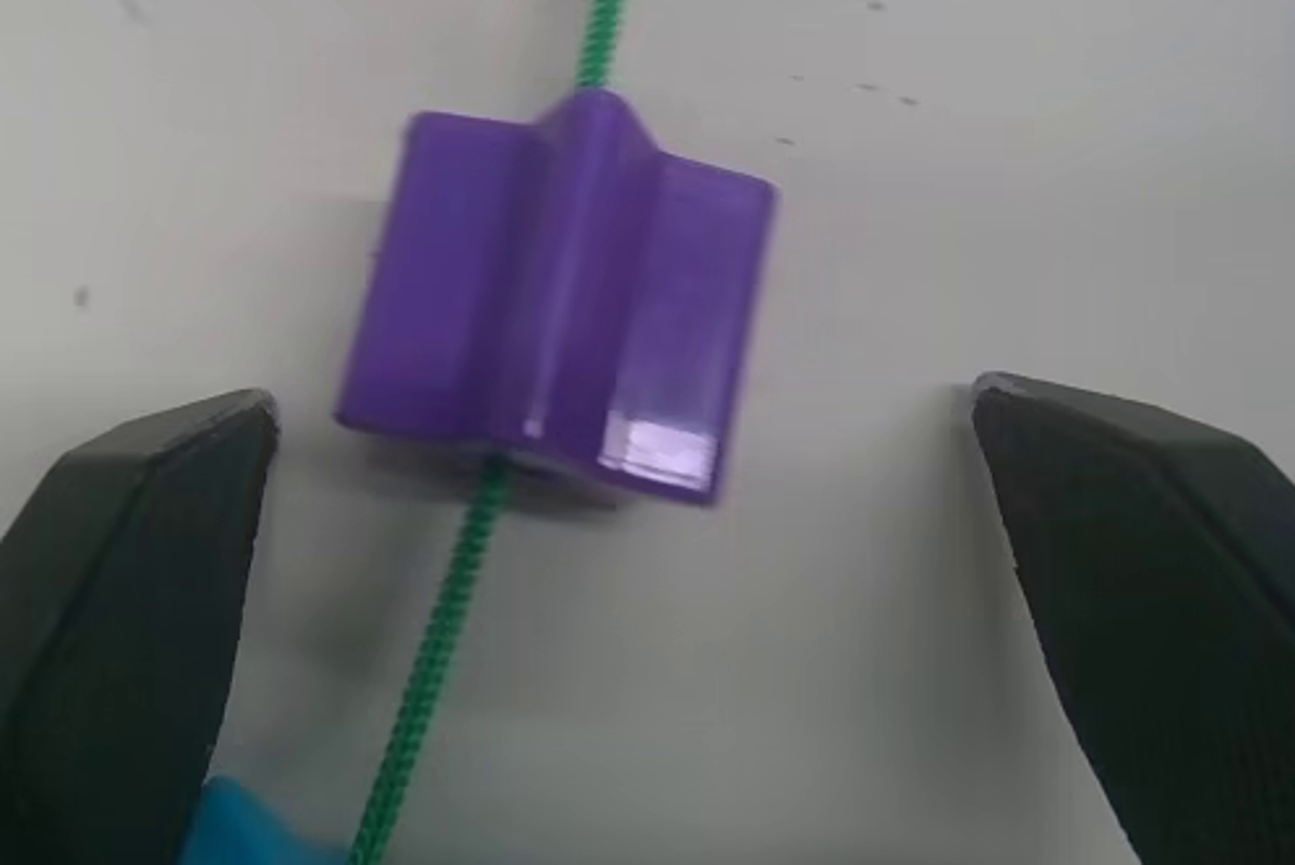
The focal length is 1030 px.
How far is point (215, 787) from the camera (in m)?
0.082
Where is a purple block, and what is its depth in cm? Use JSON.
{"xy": [565, 286], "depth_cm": 8.2}
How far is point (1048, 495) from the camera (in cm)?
8.8
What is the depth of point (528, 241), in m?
0.087
